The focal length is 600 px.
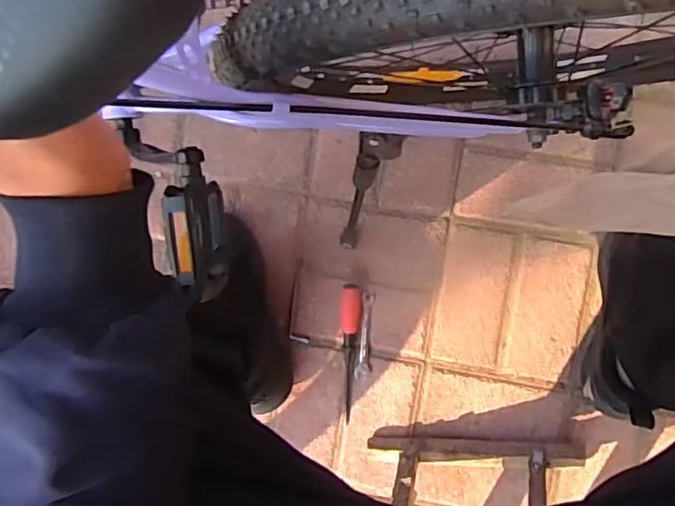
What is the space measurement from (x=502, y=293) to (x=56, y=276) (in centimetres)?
65.1

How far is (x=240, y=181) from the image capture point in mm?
859

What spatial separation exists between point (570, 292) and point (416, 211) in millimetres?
233

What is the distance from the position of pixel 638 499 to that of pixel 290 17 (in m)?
0.428

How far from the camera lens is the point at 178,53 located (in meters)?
0.385

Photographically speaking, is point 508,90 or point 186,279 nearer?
point 186,279

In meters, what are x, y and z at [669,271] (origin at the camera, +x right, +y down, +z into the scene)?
(0.347, 0.019, 0.623)

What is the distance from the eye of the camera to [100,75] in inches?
5.65

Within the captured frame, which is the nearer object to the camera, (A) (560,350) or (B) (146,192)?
(B) (146,192)

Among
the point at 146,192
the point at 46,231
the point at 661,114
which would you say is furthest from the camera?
the point at 661,114

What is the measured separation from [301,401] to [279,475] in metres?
0.432

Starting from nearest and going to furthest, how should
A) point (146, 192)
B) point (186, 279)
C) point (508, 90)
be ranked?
1. point (146, 192)
2. point (186, 279)
3. point (508, 90)

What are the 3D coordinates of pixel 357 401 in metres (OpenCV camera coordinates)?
(0.029, 0.210, 0.845)

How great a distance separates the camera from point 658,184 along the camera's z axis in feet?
1.239

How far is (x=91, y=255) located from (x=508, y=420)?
687mm

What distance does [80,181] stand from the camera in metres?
0.256

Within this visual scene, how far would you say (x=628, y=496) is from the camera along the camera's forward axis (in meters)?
0.461

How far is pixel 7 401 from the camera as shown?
258 millimetres

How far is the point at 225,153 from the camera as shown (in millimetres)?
867

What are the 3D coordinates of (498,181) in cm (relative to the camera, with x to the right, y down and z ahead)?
(21.8, -9.7, 80.6)

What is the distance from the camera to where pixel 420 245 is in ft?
2.711

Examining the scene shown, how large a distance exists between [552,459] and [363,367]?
0.910 ft

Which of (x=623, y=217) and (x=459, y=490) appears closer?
(x=623, y=217)
